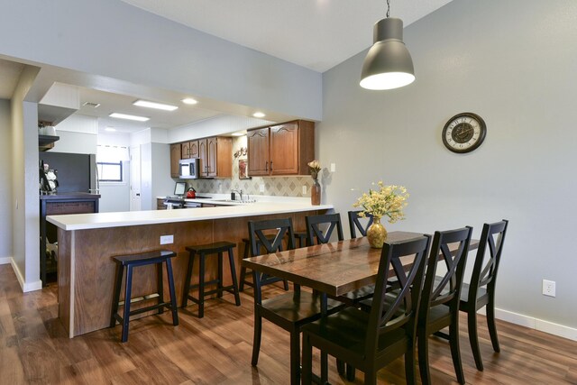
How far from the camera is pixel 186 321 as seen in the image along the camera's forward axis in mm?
2830

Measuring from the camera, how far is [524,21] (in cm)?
276

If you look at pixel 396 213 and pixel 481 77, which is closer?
pixel 396 213

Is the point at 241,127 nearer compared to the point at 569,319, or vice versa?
the point at 569,319

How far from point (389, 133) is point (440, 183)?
824mm

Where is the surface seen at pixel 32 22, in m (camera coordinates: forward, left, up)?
(2.32, 1.85, 1.24)

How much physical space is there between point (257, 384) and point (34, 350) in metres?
1.68

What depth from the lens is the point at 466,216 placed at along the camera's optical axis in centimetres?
315

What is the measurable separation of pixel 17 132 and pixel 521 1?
5440mm

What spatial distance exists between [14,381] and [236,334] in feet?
4.61

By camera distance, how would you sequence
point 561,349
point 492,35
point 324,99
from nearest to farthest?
point 561,349 → point 492,35 → point 324,99

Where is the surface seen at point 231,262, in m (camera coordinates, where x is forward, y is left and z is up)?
(3.18, 0.57, -0.70)

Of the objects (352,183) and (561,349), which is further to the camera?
(352,183)

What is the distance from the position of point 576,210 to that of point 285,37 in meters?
3.15

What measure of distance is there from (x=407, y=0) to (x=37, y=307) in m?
4.66

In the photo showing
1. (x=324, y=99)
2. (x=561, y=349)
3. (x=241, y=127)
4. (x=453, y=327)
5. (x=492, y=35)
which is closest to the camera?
(x=453, y=327)

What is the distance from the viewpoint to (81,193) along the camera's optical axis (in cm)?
466

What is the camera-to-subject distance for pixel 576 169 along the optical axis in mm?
2520

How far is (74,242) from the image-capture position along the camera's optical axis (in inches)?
99.0

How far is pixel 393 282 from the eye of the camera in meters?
2.25

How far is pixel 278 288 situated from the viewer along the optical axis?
145 inches

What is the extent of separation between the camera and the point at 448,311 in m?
2.01

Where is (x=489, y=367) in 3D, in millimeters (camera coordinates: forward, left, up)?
(2141, -1349, -1171)
